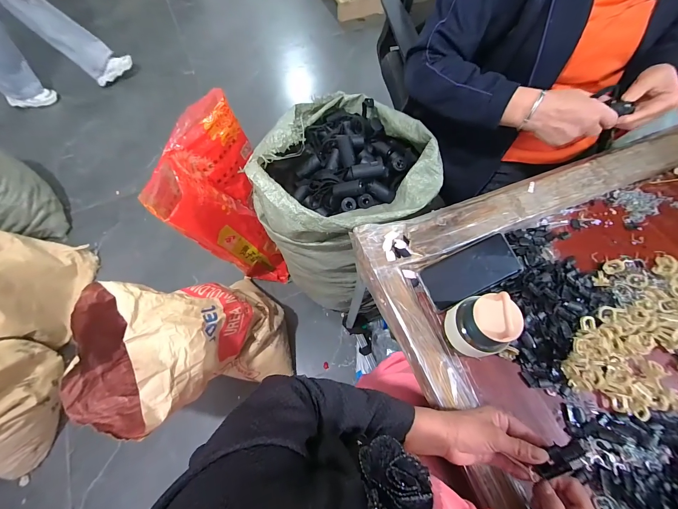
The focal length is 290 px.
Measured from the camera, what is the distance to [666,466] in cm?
37.4

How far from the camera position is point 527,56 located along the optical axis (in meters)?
0.51

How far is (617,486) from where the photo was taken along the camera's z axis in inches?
14.52

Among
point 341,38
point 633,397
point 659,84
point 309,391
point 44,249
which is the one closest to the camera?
point 309,391

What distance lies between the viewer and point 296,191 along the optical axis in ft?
2.20

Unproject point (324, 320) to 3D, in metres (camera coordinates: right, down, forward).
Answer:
(-0.057, 0.252, 1.123)

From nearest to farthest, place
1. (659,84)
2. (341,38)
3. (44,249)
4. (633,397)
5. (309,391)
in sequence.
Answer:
(309,391) < (633,397) < (659,84) < (44,249) < (341,38)

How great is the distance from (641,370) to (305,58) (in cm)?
221.7

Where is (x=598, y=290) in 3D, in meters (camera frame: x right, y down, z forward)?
(0.413, 0.057, 0.467)

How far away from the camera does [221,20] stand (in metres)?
2.00

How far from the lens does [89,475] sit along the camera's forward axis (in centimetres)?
94.5

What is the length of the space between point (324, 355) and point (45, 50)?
7.162ft

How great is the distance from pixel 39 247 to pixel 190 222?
0.95m

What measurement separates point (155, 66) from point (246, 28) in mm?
664

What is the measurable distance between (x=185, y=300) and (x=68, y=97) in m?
1.91

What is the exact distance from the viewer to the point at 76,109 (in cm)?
176.9

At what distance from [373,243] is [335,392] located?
254 mm

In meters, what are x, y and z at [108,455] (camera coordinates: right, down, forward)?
(-0.762, 0.665, 0.967)

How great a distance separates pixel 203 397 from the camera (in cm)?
115.6

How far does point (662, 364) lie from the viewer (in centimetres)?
43.2

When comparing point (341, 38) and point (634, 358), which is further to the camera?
point (341, 38)

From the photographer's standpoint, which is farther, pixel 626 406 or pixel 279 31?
pixel 279 31
